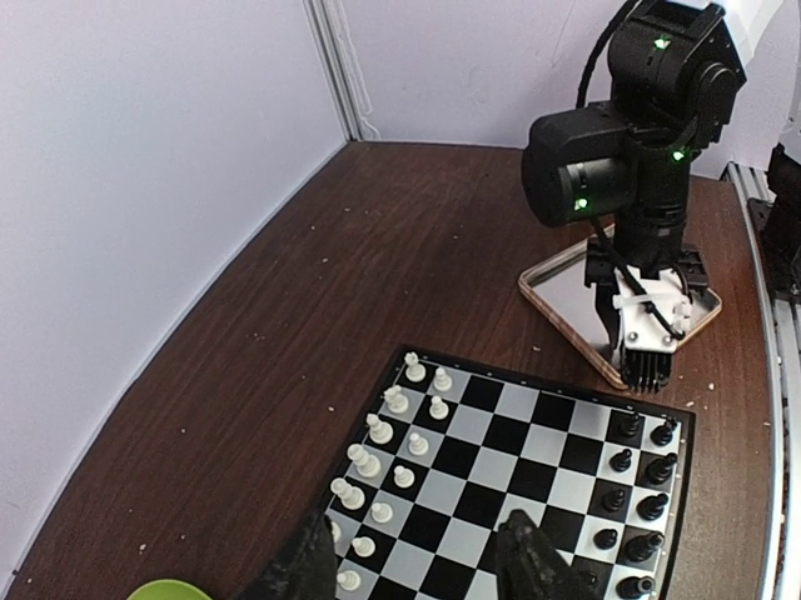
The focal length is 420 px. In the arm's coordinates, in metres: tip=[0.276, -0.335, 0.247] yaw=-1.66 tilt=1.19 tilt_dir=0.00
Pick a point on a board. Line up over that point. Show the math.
Board: at (523, 443)
Where the gripper would land: (481, 598)
Error right in the picture ≈ 0.043 m
Error up in the picture ≈ 0.119 m
Picture right, in the arm's axes = (cos(yaw), sin(yaw)) = (cos(-1.66), sin(-1.66)) = (-0.089, -0.996)
Picture up, in the arm's axes = (-sin(yaw), cos(yaw)) = (0.996, -0.089)
Move = error right × picture right + error up × picture up = 0.043 × (-0.089, -0.996) + 0.119 × (0.996, -0.089) = (0.115, -0.053) m
Target = tip + move = (0.276, -0.335) + (0.115, -0.053) = (0.391, -0.388) m
Length of the move = √(0.115² + (-0.053)²) = 0.127 m
Already lined up (within 0.02 m)? 0.127 ≥ 0.02, so no
